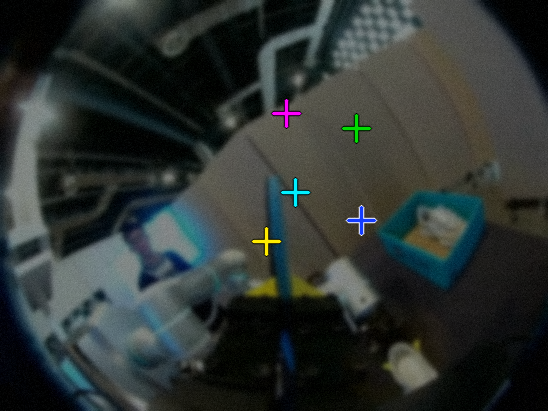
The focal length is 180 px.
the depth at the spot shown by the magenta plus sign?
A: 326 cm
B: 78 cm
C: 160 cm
C
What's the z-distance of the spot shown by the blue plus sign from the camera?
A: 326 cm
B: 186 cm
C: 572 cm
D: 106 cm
B
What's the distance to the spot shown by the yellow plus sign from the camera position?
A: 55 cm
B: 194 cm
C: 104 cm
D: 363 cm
B
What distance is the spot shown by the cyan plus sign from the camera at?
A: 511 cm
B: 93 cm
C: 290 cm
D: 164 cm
D
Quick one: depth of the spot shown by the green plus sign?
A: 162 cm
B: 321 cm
A
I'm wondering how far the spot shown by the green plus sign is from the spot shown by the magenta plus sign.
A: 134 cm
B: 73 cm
B
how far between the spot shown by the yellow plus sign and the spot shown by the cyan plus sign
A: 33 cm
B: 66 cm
B
